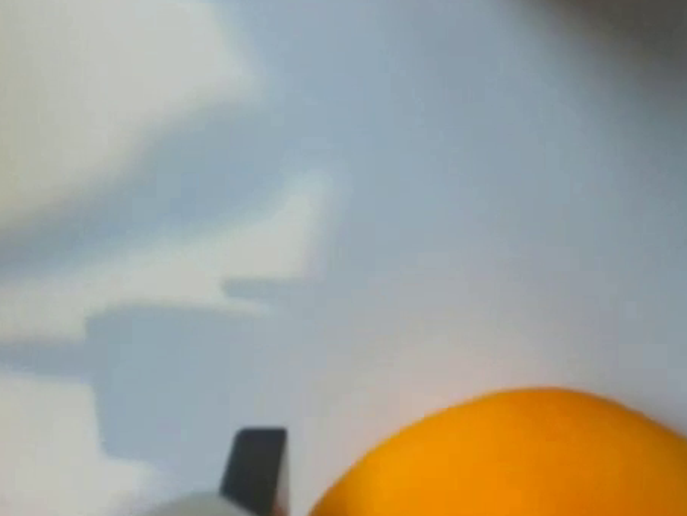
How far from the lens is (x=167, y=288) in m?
0.18

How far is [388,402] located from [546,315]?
0.100 ft

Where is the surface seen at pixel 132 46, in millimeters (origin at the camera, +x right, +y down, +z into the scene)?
(-30, -30, 163)

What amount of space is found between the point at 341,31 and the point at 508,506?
0.229 ft

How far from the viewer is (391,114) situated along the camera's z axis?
0.531 ft

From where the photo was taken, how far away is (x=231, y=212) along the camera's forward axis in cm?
17.2

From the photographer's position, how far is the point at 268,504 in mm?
132

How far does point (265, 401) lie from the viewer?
18.6cm

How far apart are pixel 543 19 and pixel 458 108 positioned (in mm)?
17

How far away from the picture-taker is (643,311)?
0.17 metres

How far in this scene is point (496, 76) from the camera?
157mm

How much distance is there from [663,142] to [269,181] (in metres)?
0.06

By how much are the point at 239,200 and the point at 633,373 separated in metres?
0.07

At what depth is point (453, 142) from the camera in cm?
16.2

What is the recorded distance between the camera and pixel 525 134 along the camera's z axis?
0.526 ft

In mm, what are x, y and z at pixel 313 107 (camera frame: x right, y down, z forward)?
(-4, -22, 163)

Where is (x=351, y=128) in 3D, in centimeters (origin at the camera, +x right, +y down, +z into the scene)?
(0.1, -1.9, 16.4)

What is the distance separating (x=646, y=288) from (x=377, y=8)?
0.06 metres
